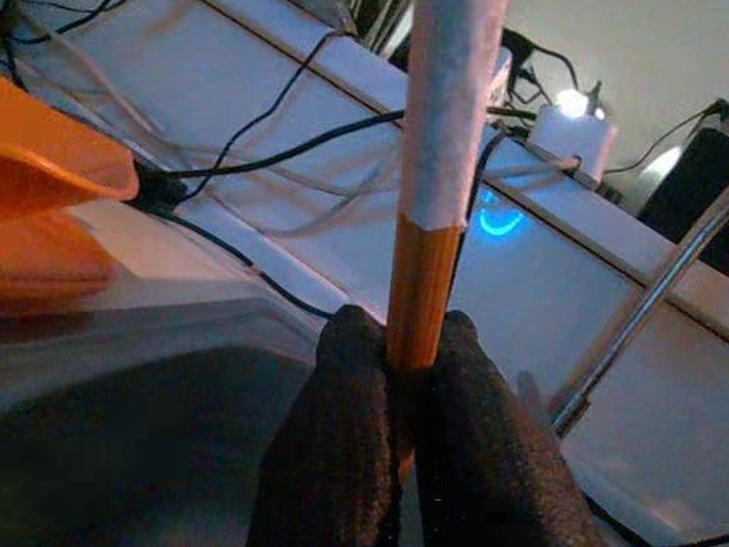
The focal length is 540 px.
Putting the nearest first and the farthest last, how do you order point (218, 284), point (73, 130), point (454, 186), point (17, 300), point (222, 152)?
point (454, 186) < point (17, 300) < point (73, 130) < point (218, 284) < point (222, 152)

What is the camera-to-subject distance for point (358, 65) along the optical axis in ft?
1.585

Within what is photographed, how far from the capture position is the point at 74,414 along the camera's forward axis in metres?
0.210

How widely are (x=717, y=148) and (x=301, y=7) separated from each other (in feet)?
1.396

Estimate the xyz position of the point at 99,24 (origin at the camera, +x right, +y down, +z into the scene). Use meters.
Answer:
(-0.274, -0.258, 0.547)

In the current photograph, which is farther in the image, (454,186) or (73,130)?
(73,130)

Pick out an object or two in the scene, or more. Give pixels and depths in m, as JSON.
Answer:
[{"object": "stick-like utensil", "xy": [431, 173], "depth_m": 0.067}]

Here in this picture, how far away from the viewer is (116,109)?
537 millimetres

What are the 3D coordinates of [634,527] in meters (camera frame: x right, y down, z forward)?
(0.236, 0.223, 0.457)

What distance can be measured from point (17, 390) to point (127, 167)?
146mm

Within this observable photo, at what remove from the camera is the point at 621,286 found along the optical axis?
0.458 meters

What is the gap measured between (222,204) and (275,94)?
0.389 feet

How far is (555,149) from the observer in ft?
1.429

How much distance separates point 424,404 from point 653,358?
17.71 inches

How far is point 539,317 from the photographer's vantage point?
1.518 feet

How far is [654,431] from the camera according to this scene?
0.461 meters

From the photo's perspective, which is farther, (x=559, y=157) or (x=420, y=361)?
(x=559, y=157)

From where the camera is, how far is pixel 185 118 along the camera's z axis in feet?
1.721
